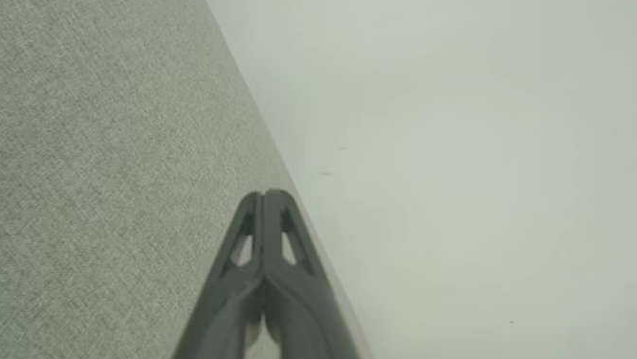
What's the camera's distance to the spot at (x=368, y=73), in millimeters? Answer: 630 mm from the camera.
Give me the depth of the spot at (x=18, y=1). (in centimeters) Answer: Around 20.1 cm.
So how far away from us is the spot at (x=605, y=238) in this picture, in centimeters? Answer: Close to 76.6 cm.
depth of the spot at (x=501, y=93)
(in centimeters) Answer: 65.0 cm.
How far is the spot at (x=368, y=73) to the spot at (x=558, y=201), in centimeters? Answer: Close to 35.4 cm.
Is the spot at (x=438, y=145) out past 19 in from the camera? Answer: Yep
